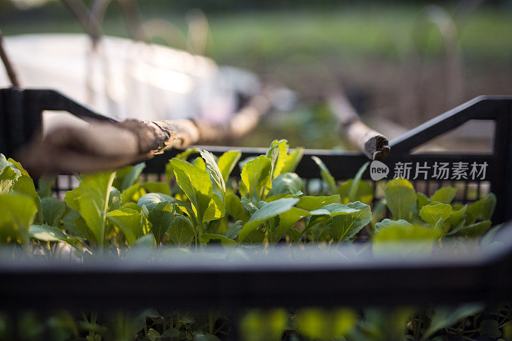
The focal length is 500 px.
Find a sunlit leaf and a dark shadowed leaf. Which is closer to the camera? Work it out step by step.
Sunlit leaf: pixel (95, 201), depth: about 45.7 cm
Dark shadowed leaf: pixel (181, 231), depth: about 51.3 cm
Depths: 45.7 < 51.3
Closer to the camera: sunlit leaf
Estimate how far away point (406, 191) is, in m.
0.578
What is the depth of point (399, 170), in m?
0.635
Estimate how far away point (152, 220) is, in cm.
50.6
